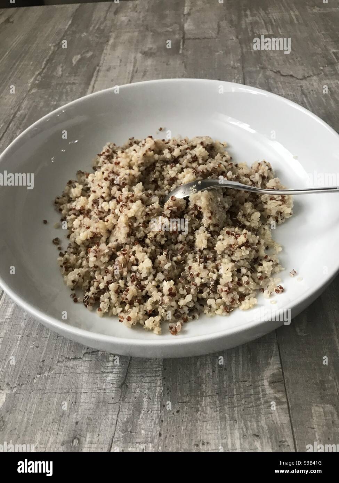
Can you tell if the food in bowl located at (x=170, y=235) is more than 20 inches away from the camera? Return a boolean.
false

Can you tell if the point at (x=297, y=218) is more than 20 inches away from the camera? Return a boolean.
false

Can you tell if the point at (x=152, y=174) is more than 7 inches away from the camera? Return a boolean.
true

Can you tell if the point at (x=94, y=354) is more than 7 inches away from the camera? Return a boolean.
true

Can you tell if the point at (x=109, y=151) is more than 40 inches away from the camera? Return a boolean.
false

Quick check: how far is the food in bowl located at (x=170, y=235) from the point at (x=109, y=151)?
10.0 centimeters

